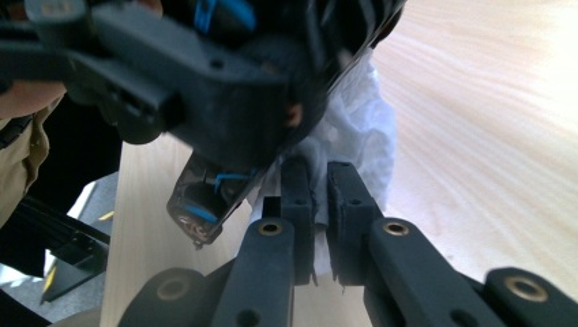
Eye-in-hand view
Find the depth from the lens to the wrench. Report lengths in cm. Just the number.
wrench not visible
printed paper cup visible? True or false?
false
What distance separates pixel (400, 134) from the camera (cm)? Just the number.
24.0
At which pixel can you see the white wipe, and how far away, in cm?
(364, 136), 12.2 centimeters
